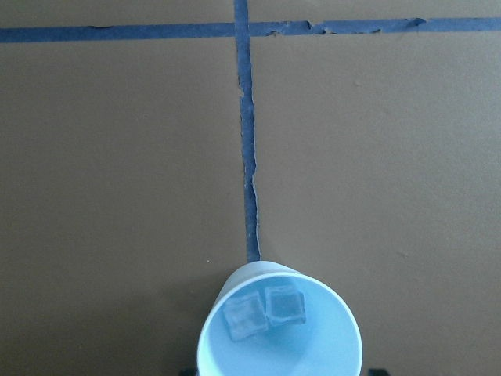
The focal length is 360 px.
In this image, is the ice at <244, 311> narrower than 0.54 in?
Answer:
no
